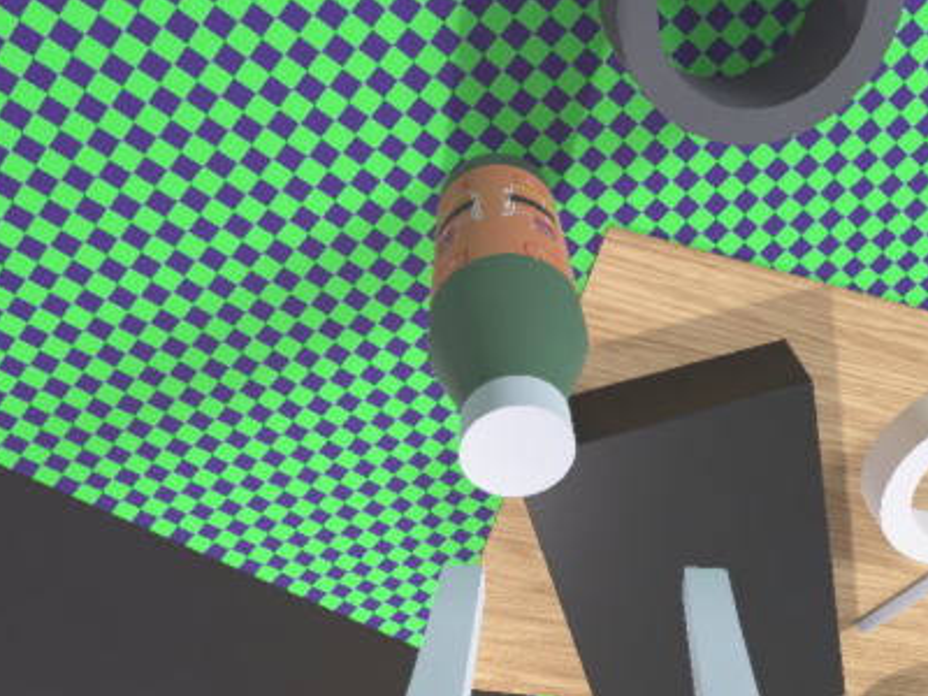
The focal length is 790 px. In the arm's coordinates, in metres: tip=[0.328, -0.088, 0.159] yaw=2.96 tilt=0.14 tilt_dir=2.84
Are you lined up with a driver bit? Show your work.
Driver bit: at (899, 602)
Where the gripper would land: (513, 147)
Gap right in the image ≈ 0.226 m
Gap up in the image ≈ -0.300 m
Image right, in the arm's axes = (cos(yaw), sin(yaw)) = (cos(2.96), sin(2.96)) = (-0.984, 0.181)
Image up, in the arm's axes = (-sin(yaw), cos(yaw)) = (-0.181, -0.984)
Move = gap right * image right + gap up * image up = 0.226 * (-0.984, 0.181) + (-0.300) * (-0.181, -0.984) = (-0.168, 0.336) m
Target = tip + move = (0.328, -0.088) + (-0.168, 0.336) = (0.160, 0.248) m
Length of the move = sqrt((-0.168)^2 + 0.336^2) = 0.376 m
Lined up (within 0.02 m)? 0.376 >= 0.02, so no
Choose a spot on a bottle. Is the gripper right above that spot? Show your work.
Bottle: at (506, 323)
Where the gripper would land: (513, 147)
Gap right in the image ≈ -0.009 m
Gap up in the image ≈ -0.008 m
Image right, in the arm's axes = (cos(yaw), sin(yaw)) = (cos(2.96), sin(2.96)) = (-0.984, 0.181)
Image up, in the arm's axes = (-sin(yaw), cos(yaw)) = (-0.181, -0.984)
Move = gap right * image right + gap up * image up = -0.009 * (-0.984, 0.181) + (-0.008) * (-0.181, -0.984) = (0.010, 0.006) m
Target = tip + move = (0.328, -0.088) + (0.010, 0.006) = (0.338, -0.082) m
Length of the move = sqrt(0.010^2 + 0.006^2) = 0.012 m
Lined up (within 0.02 m)? 0.012 < 0.02, so yes
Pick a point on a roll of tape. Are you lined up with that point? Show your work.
Roll of tape: at (831, 19)
Where the gripper would land: (513, 147)
Gap right in the image ≈ 0.123 m
Gap up in the image ≈ 0.054 m
Image right, in the arm's axes = (cos(yaw), sin(yaw)) = (cos(2.96), sin(2.96)) = (-0.984, 0.181)
Image up, in the arm's axes = (-sin(yaw), cos(yaw)) = (-0.181, -0.984)
Move = gap right * image right + gap up * image up = 0.123 * (-0.984, 0.181) + 0.054 * (-0.181, -0.984) = (-0.131, -0.031) m
Target = tip + move = (0.328, -0.088) + (-0.131, -0.031) = (0.197, -0.119) m
Length of the move = sqrt((-0.131)^2 + (-0.031)^2) = 0.135 m
Lined up (within 0.02 m)? 0.135 >= 0.02, so no
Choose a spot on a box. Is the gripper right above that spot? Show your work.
Box: at (694, 502)
Where the gripper would land: (513, 147)
Gap right in the image ≈ 0.080 m
Gap up in the image ≈ -0.170 m
Image right, in the arm's axes = (cos(yaw), sin(yaw)) = (cos(2.96), sin(2.96)) = (-0.984, 0.181)
Image up, in the arm's axes = (-sin(yaw), cos(yaw)) = (-0.181, -0.984)
Move = gap right * image right + gap up * image up = 0.080 * (-0.984, 0.181) + (-0.170) * (-0.181, -0.984) = (-0.048, 0.182) m
Target = tip + move = (0.328, -0.088) + (-0.048, 0.182) = (0.280, 0.094) m
Length of the move = sqrt((-0.048)^2 + 0.182^2) = 0.188 m
Lined up (within 0.02 m)? 0.188 >= 0.02, so no
